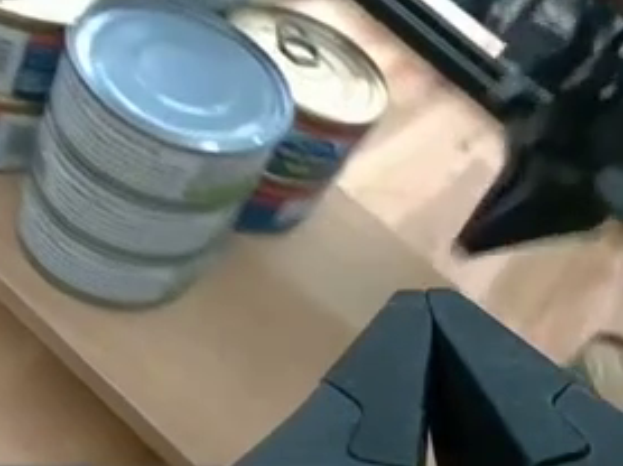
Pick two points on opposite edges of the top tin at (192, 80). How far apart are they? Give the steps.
Physical size ≈ 8.3 cm
Edges: (77, 23), (288, 128)
Apparent size = √((288 - 77)² + (128 - 23)²) = 236 px
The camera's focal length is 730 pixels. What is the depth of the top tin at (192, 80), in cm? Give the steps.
Distance from the camera = focal length × physical size / apparent size = 730 × 8.3 / 236 = 25.7 cm
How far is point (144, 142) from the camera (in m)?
0.241
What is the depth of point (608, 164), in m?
0.395
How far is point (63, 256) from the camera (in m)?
0.276
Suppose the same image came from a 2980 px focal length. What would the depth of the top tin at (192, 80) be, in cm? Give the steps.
Distance from the camera = focal length × physical size / apparent size = 2980 × 8.3 / 236 = 104.8 cm
